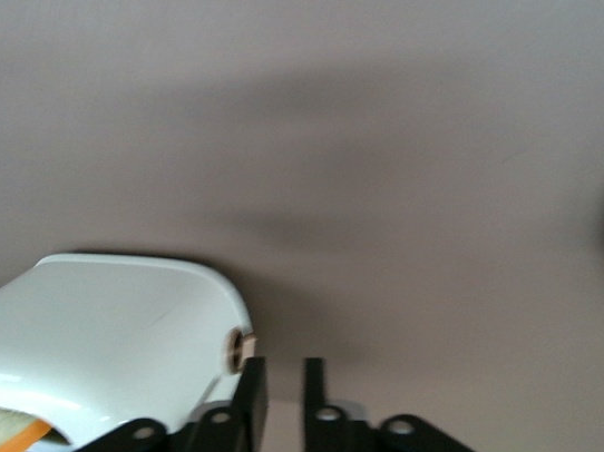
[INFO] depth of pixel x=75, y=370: 27.0 centimeters
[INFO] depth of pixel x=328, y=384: 40.8 centimeters
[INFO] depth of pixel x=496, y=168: 28.1 centimeters
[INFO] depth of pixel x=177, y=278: 35.5 centimeters
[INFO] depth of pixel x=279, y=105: 30.4 centimeters
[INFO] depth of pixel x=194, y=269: 36.6 centimeters
